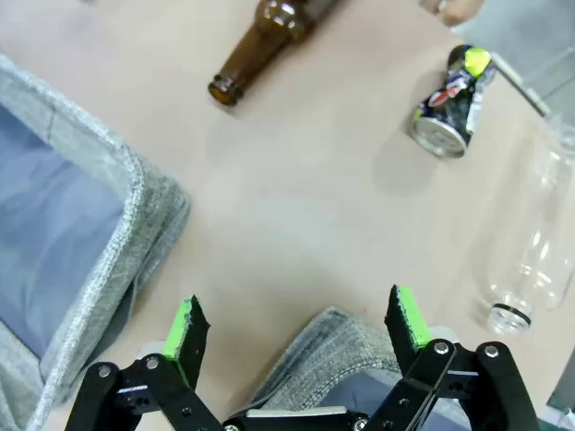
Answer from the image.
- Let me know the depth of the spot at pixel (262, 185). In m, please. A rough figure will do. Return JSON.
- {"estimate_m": 0.26}
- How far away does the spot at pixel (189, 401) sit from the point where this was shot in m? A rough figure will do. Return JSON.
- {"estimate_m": 0.08}
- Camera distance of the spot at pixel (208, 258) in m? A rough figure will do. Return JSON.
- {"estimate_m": 0.24}
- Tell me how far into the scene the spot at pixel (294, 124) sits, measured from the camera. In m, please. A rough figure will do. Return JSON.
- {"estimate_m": 0.26}
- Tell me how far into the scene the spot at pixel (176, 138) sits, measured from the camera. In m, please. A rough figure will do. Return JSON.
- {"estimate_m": 0.25}
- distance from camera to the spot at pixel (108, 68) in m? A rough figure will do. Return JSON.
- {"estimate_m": 0.25}
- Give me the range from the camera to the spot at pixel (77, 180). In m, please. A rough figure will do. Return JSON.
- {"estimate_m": 0.23}
